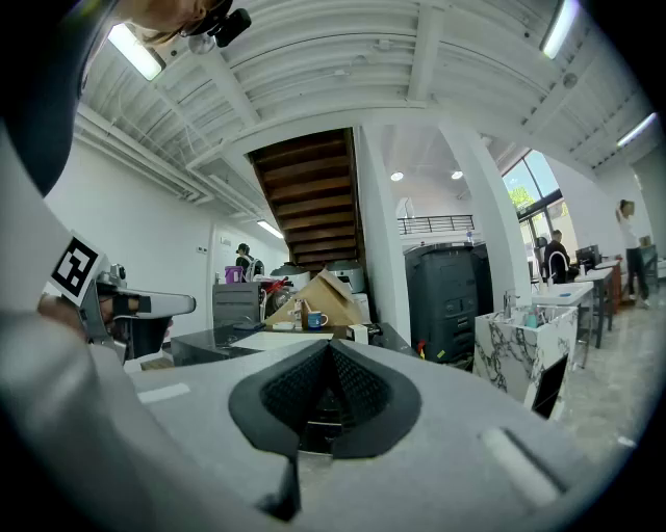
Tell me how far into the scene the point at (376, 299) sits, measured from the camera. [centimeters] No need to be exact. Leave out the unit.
201
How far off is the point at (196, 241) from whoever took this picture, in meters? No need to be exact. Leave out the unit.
2.11
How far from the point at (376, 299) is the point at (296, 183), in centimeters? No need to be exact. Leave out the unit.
191
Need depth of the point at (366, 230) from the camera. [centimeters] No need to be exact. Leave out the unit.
232
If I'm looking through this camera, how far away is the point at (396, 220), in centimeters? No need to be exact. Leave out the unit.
110
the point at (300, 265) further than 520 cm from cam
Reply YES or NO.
NO
